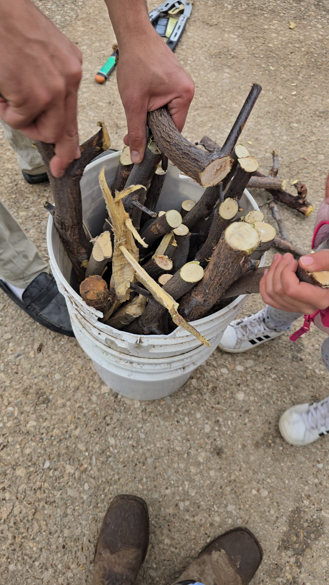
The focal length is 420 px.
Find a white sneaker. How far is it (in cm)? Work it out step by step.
Position in the image: (247, 333)
Edges: (218, 344), (286, 331)
Size in pixels = √((286 − 218)² + (344 − 331)²) = 69 px
Real size ≈ 14.3 cm
Distance = focal length × real size ÷ size in pixels = 420 × 14.3 ÷ 69 = 87.0 cm
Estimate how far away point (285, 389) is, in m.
0.87
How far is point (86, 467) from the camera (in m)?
0.76
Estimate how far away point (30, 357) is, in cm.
85.4
